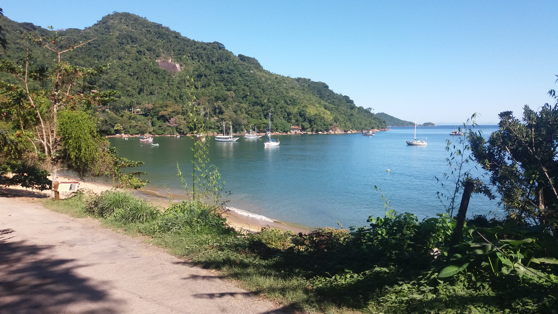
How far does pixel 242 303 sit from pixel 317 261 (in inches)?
56.8

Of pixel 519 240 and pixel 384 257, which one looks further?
pixel 384 257

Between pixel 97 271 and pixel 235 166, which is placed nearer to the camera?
pixel 97 271

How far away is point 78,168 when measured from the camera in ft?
37.4

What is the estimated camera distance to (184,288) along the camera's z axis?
13.0ft

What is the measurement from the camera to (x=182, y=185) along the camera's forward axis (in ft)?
82.5

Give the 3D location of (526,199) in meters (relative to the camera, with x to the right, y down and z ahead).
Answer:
(4.86, 0.84, 6.65)

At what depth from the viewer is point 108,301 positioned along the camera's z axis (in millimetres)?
3570

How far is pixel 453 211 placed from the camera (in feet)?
43.9

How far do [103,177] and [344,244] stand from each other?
26.1m

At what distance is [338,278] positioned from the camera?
3973mm

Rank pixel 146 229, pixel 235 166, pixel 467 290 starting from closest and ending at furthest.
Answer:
pixel 467 290 < pixel 146 229 < pixel 235 166

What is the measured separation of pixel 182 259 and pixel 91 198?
202 inches

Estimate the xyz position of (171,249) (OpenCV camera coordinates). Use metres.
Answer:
(-1.73, 1.49, 5.46)

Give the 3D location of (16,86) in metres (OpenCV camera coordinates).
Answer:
(-8.75, -2.36, 11.30)

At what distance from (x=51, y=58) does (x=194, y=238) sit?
28.8ft

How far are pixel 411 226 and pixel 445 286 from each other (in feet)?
4.54

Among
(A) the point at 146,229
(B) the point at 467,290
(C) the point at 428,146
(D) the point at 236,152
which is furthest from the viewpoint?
(C) the point at 428,146

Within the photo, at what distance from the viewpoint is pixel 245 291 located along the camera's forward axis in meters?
3.93

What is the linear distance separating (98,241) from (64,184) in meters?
5.34

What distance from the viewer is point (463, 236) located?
12.5 feet

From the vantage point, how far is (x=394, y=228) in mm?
4668

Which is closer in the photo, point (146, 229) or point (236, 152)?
point (146, 229)
